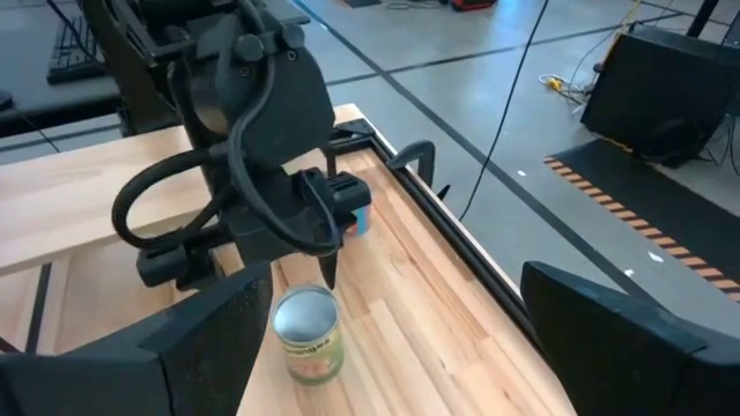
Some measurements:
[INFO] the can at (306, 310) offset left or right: Left 2.8 inches.
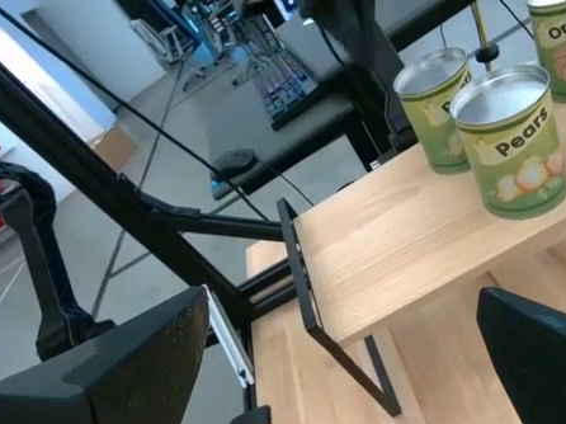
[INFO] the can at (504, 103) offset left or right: Right 4.8 inches.
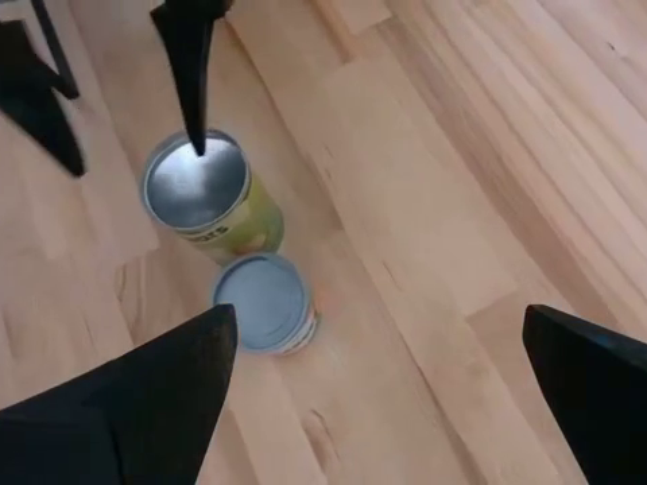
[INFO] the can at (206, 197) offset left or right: Left 3.7 inches.
